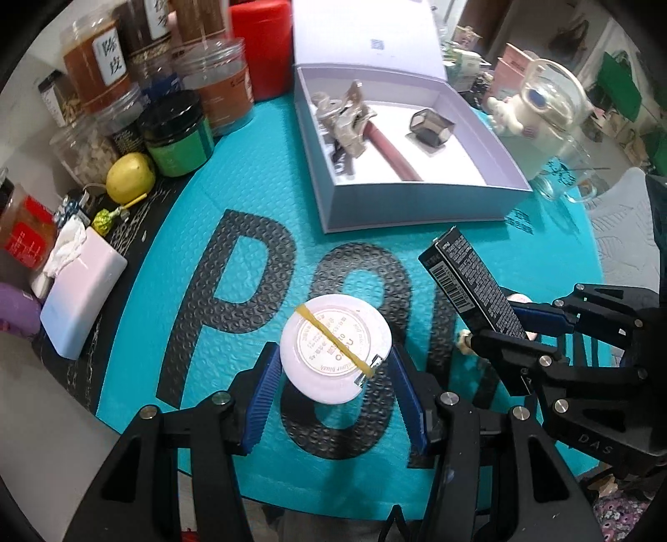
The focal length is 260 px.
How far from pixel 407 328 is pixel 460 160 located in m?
0.234

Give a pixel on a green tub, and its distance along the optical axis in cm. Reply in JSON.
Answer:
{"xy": [177, 138], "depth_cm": 18.3}

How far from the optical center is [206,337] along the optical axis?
17.2 centimetres

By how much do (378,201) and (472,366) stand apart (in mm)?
158

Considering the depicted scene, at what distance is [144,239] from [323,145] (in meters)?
0.188

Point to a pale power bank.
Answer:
(81, 300)

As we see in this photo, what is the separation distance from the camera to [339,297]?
5.05 inches

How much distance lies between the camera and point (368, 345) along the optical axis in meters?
0.118

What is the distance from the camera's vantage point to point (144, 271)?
7.27 inches

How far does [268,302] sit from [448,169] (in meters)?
0.250

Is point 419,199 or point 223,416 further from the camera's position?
point 419,199

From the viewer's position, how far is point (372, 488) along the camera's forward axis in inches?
5.60

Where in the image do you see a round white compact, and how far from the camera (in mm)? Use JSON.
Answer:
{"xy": [332, 350], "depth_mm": 116}

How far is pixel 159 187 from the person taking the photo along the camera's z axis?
221 millimetres

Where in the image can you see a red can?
(261, 46)

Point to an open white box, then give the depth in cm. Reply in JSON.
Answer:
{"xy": [417, 204], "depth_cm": 19.8}

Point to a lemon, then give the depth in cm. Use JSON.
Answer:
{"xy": [129, 181], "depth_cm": 17.9}

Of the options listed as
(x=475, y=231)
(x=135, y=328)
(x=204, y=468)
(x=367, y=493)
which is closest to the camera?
(x=204, y=468)

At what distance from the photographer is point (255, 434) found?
0.243 ft

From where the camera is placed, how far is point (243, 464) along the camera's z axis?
0.141m

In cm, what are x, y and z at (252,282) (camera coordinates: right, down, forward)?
(-6.1, 0.1, 19.2)

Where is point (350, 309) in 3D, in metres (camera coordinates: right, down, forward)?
(0.009, 0.013, 0.125)

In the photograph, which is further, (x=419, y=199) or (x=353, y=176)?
(x=353, y=176)
